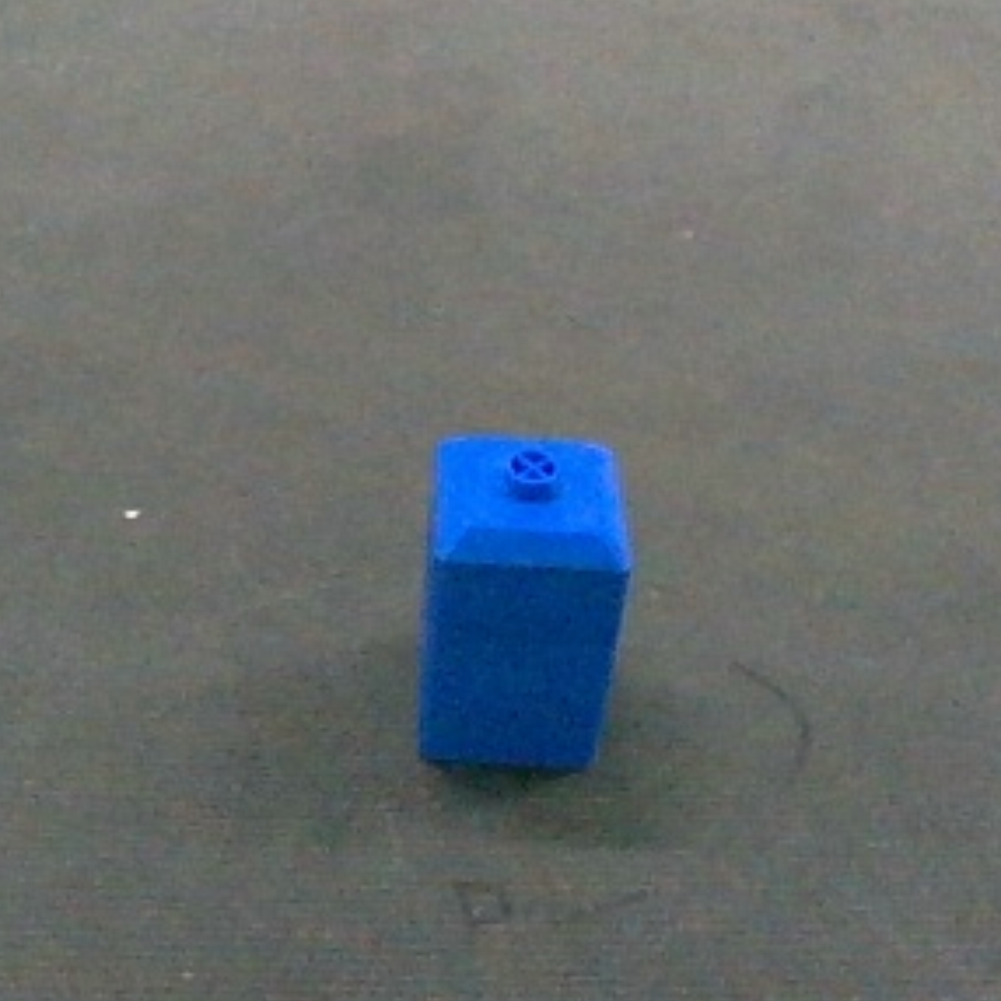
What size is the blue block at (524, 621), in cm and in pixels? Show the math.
Real size ≈ 8.1 cm
Edges: (512, 764), (540, 443)
Size in the image = √((540 - 512)² + (764 - 443)²) = 322 px
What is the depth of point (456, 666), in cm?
33.1
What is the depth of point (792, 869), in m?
0.327
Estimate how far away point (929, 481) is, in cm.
45.9
